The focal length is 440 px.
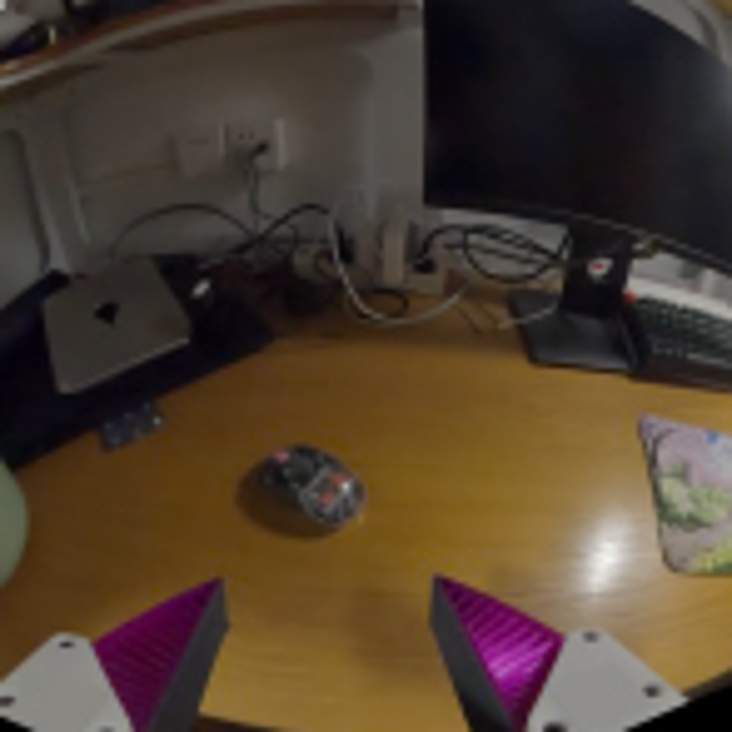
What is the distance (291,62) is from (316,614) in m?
0.715

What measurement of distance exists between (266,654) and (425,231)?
1.961 feet

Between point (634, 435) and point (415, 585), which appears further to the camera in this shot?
point (634, 435)

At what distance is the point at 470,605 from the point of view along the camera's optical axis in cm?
12.6

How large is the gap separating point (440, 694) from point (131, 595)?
0.832 feet

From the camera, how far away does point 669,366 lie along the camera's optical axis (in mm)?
499

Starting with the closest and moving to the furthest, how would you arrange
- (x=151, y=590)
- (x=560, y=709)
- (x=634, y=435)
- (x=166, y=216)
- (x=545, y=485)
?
(x=560, y=709)
(x=151, y=590)
(x=545, y=485)
(x=634, y=435)
(x=166, y=216)

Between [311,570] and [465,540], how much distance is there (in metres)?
0.131

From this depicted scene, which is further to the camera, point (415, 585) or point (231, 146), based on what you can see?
point (231, 146)

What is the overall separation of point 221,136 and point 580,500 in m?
0.696

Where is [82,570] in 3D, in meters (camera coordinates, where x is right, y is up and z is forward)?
(-0.247, -0.172, 0.289)

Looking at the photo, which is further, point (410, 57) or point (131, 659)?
point (410, 57)

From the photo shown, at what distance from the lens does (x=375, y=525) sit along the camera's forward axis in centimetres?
34.9

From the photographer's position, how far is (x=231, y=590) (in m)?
0.294

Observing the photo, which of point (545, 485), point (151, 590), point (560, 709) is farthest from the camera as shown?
point (545, 485)

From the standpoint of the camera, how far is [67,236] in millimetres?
683

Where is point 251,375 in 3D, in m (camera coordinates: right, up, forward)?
(-0.133, -0.010, 0.499)

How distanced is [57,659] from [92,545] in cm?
30.4

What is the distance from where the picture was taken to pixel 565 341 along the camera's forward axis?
0.558 metres

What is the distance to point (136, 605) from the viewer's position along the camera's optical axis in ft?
0.897

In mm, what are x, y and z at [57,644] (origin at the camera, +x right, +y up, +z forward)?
(-83, -73, 76)

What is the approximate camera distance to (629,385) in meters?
0.508

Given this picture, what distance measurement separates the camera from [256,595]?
0.293 m
